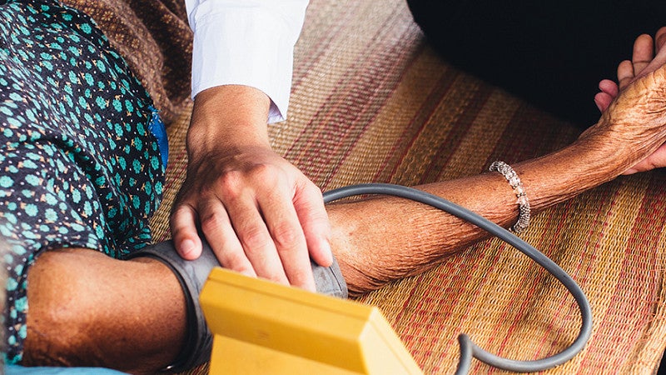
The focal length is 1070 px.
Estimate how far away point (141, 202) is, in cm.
93.0
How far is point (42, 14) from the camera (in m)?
0.933
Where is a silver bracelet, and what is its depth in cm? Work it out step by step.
Pixel: (518, 193)
Endpoints: (503, 162), (526, 228)
Size in pixels = sqrt((526 - 503)^2 + (228 - 162)^2) = 70 px
Physical size ≈ 6.3 cm
Distance from the camera = focal length * physical size / size in pixels = 1070 * 6.3 / 70 = 96.3 cm
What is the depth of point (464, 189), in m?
0.944
